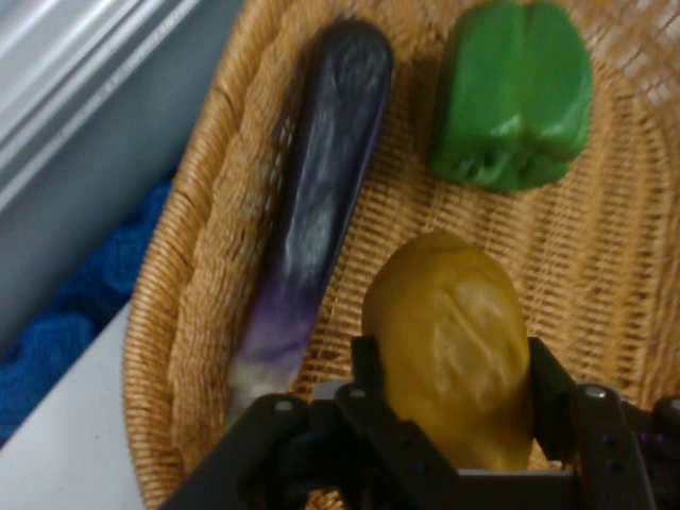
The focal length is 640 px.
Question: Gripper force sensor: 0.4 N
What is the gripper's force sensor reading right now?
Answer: The gripper's force sensor reads 0.4 N.

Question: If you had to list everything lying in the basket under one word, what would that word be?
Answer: Produce

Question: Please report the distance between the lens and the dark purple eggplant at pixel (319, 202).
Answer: 28.2 cm

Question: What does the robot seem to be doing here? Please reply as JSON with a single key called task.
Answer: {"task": "picking up or putting down a rounded yellow item at a woven basket"}

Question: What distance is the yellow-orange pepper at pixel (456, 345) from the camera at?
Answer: 16.3 cm

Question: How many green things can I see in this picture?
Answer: Just one

